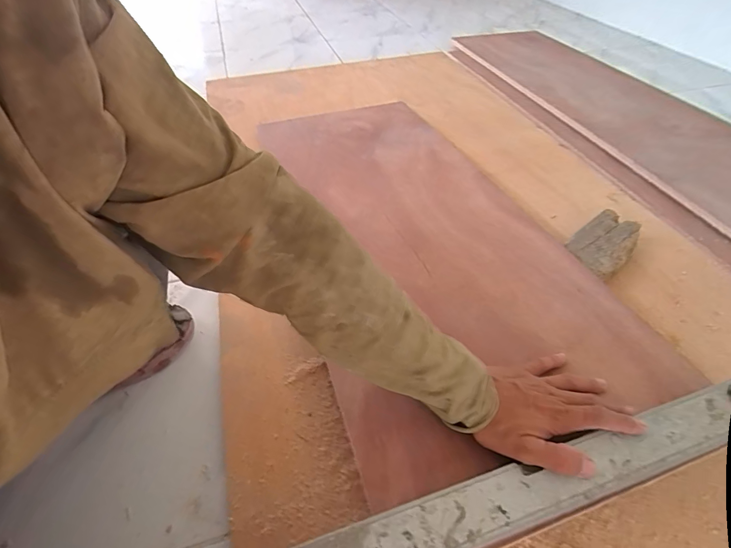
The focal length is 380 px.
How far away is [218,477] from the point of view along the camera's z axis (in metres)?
0.452

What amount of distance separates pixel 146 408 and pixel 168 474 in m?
0.100

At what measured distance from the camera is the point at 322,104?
123.0 cm

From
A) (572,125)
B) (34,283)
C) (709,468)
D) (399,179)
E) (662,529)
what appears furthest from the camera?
(572,125)

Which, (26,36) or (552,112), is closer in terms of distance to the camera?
(26,36)

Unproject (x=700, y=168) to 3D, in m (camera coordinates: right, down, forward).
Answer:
(0.759, -0.238, 0.868)

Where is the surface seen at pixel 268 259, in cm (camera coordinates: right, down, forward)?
(-6.9, -1.0, 27.4)

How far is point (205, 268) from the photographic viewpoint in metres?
0.266

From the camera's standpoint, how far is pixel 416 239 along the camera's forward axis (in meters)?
0.630

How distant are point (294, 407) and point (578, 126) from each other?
3.457ft

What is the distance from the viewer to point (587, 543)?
38.9cm

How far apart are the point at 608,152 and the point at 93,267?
3.525ft

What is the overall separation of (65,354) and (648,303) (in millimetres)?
730

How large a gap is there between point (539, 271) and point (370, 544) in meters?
0.427

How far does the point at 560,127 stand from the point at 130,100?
3.780 ft

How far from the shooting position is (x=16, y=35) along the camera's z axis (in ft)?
0.515

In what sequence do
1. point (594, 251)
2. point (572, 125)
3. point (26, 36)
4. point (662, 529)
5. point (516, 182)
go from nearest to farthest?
point (26, 36) → point (662, 529) → point (594, 251) → point (516, 182) → point (572, 125)

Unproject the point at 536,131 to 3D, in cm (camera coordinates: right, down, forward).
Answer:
(46.5, -38.7, 104.0)

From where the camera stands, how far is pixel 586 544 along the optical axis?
1.276 feet

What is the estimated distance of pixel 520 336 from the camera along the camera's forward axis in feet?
1.580

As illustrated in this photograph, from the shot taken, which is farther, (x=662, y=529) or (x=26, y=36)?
(x=662, y=529)

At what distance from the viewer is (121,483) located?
0.442 m

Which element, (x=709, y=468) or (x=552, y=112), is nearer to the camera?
(x=709, y=468)
